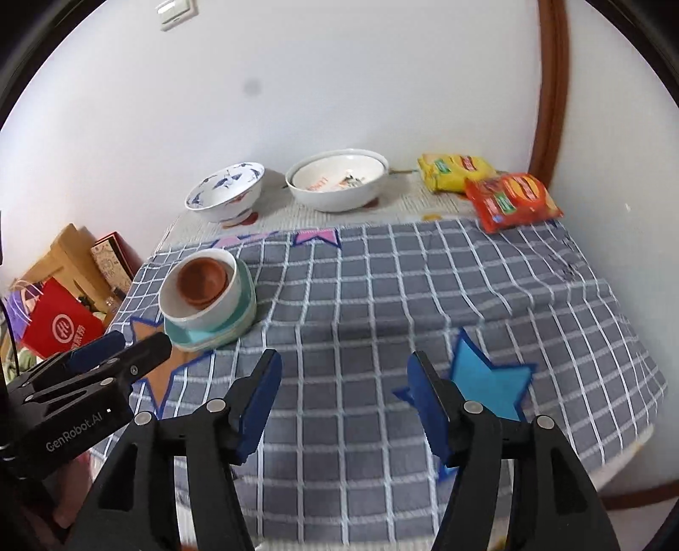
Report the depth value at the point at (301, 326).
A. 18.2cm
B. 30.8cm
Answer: B.
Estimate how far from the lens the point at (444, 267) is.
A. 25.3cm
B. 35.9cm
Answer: B.
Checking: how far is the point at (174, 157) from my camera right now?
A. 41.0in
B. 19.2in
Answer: B.
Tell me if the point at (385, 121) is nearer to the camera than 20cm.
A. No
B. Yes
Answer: A.
